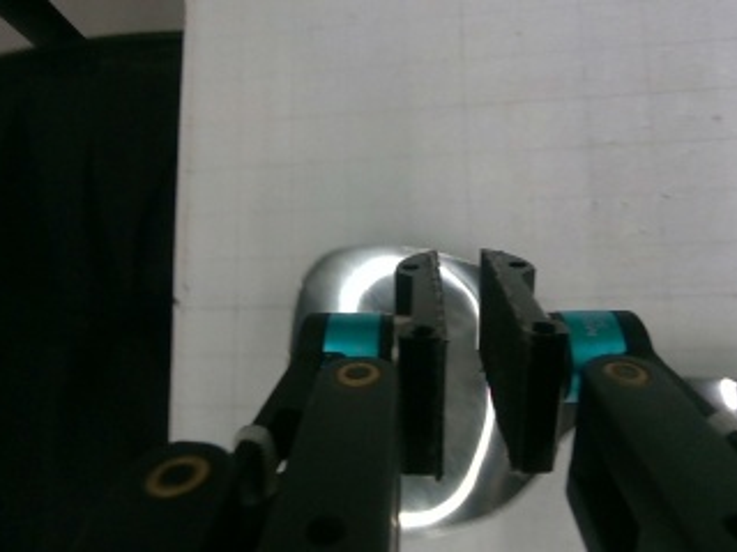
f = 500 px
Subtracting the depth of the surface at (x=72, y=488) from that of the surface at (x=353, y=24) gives -115 mm.
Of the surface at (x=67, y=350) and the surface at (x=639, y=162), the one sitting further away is the surface at (x=67, y=350).
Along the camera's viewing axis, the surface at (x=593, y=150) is 183 mm out.
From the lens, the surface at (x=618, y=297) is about 175 mm away.
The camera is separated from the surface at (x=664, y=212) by 175 mm.
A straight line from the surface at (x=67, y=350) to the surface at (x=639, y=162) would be 361 mm long.
